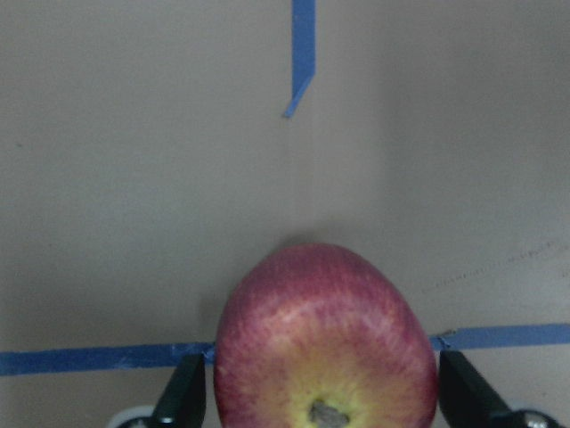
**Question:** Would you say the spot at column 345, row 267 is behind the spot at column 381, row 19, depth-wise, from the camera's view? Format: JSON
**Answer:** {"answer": false}

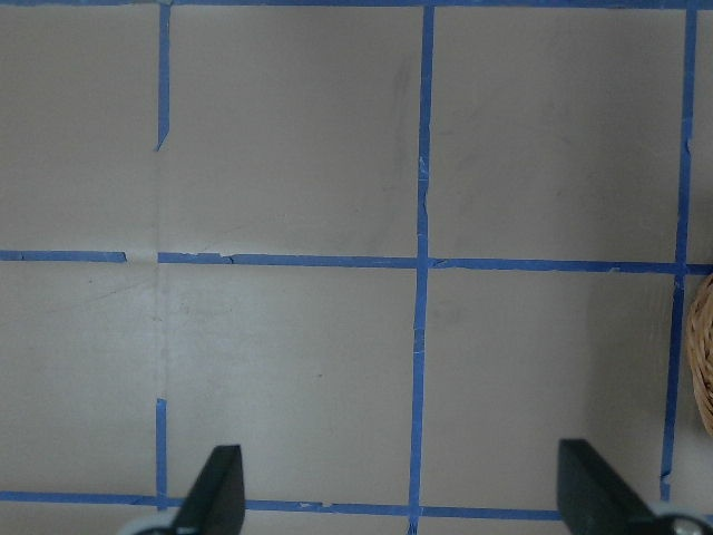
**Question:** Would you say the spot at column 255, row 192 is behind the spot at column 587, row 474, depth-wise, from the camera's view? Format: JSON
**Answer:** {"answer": true}

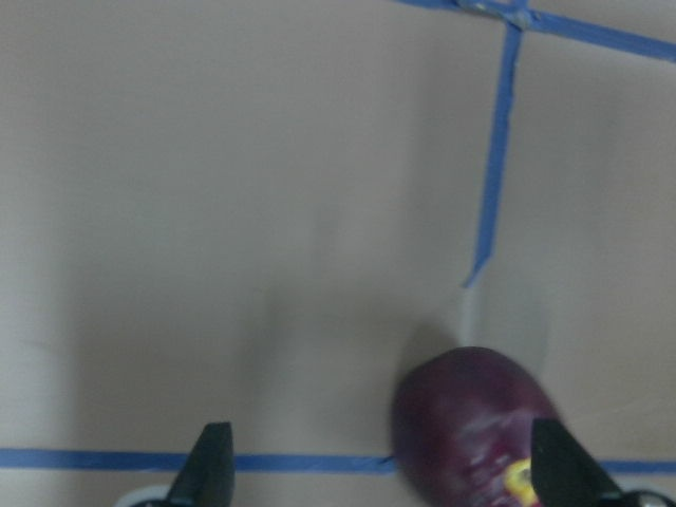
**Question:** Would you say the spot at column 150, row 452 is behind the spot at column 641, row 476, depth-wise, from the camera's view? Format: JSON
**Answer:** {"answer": false}

